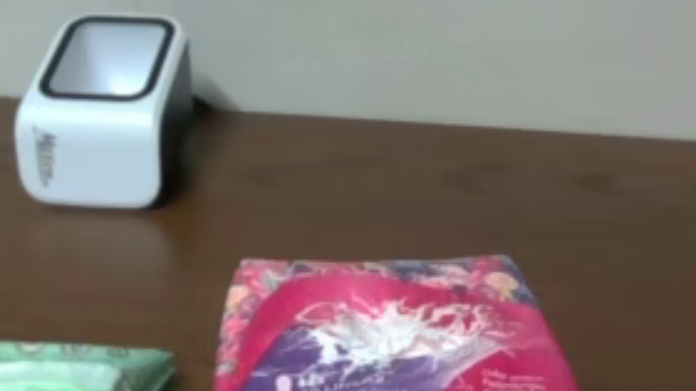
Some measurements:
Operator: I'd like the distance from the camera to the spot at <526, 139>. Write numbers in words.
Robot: Sixty centimetres.
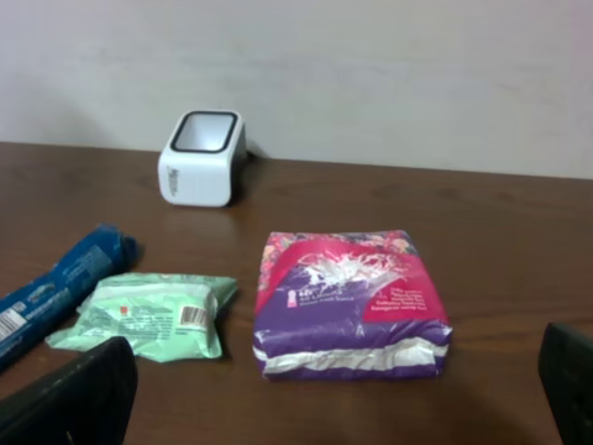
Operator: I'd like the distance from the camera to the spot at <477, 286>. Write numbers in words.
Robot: Thirty-seven centimetres.
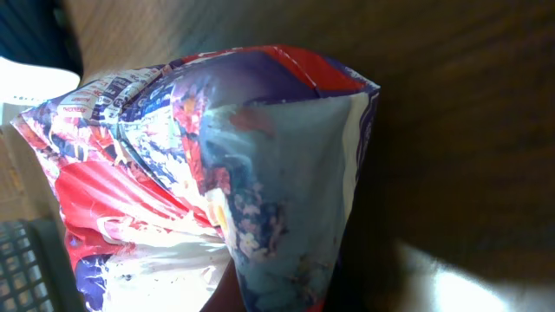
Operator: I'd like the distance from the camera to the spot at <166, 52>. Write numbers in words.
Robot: Sixteen centimetres.
